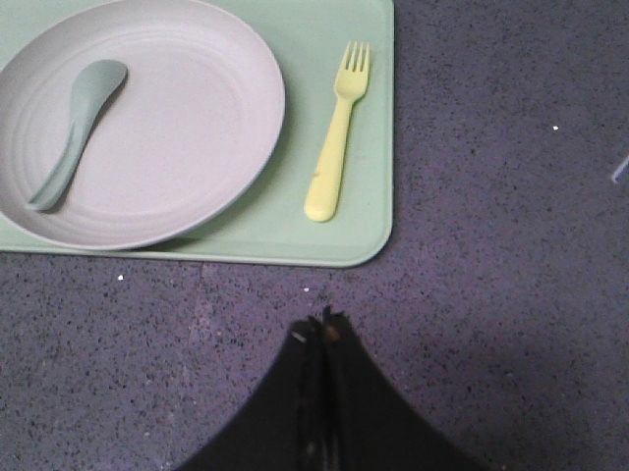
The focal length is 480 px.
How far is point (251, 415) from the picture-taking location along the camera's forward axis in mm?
75

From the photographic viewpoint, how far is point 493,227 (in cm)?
33.4

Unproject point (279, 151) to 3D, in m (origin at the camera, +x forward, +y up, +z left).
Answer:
(0.365, 0.055, 0.024)

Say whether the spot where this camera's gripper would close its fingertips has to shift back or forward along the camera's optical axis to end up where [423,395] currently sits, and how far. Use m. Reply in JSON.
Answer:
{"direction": "forward", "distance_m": 0.172}

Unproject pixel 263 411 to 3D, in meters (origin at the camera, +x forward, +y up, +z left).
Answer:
(0.075, -0.029, 0.007)

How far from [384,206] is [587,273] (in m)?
0.14

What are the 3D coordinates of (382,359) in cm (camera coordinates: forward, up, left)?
(29.8, -8.3, -4.4)

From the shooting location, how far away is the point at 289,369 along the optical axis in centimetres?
8.8

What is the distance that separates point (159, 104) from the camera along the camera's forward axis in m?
0.39

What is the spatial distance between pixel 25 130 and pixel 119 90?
0.251 feet

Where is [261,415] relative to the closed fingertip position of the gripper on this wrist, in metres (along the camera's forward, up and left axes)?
(-0.042, 0.003, 0.011)

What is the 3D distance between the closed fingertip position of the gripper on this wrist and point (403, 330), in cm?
20.0

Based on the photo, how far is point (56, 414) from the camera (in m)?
0.29

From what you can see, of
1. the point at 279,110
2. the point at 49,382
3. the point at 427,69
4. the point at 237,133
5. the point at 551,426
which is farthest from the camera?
the point at 427,69

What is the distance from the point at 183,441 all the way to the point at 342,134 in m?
0.23

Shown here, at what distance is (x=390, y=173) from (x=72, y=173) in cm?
23.2

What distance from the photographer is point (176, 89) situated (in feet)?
1.28

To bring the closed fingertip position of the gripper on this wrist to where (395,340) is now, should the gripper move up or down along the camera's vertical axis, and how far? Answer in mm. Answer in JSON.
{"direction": "down", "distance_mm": 41}

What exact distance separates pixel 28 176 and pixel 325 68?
0.794 ft

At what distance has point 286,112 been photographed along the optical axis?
38.2cm

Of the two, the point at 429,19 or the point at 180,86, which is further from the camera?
the point at 429,19

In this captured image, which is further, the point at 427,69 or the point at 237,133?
the point at 427,69

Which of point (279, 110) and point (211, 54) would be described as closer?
point (279, 110)

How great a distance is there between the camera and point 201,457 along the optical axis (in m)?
0.06

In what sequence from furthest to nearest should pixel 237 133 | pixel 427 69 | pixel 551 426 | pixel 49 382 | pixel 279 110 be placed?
pixel 427 69
pixel 237 133
pixel 279 110
pixel 49 382
pixel 551 426

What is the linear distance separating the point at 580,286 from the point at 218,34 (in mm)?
326

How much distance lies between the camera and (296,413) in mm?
75
